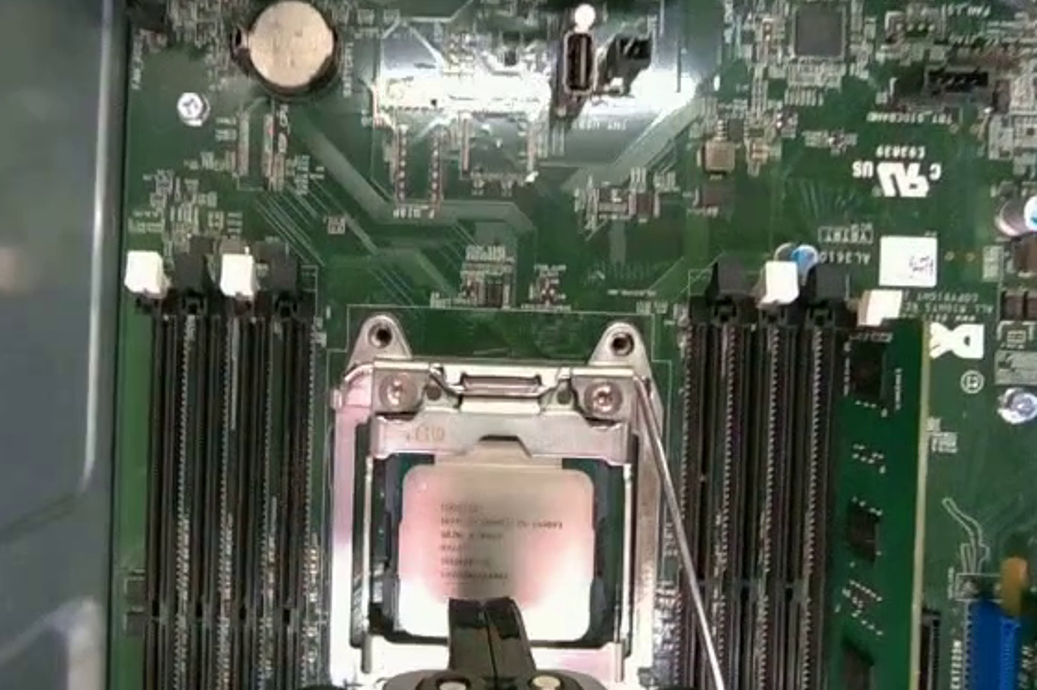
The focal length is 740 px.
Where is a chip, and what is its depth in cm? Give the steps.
Position in the image: (817, 19)
Opposite edges: (819, 4), (819, 58)
Size in the image = 58 − 4 = 54 px
Real size ≈ 1.3 cm
Distance = focal length × real size / size in the image = 740 × 1.3 / 54 = 17.8 cm
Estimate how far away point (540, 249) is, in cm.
17.1
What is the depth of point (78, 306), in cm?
16.1
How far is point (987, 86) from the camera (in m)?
0.158
